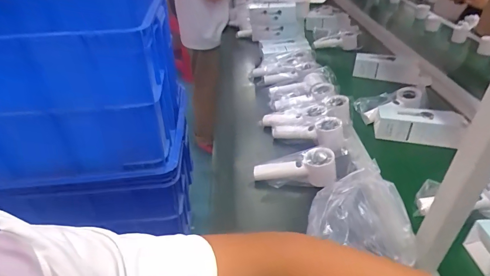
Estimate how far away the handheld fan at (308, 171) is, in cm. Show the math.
Edges: (254, 167), (335, 167)
Physical size ~ 16.2 cm
Apparent size = 335 - 254 = 81 px
Focal length ~ 320 px
Depth = focal length * physical size / apparent size = 320 * 16.2 / 81 = 64.0 cm
